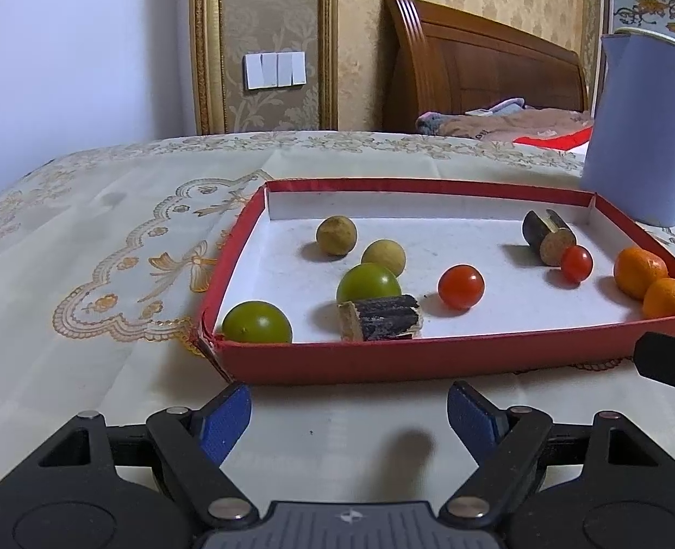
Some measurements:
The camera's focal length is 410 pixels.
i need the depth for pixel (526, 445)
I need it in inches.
3.0in
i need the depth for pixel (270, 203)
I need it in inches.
13.0in
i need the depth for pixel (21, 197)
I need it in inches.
18.1in
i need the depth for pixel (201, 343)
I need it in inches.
6.7in
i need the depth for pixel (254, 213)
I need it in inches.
11.7in
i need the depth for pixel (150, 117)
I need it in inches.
33.8in
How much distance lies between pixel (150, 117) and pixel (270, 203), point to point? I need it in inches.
29.0in
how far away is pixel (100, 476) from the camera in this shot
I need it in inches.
2.4in
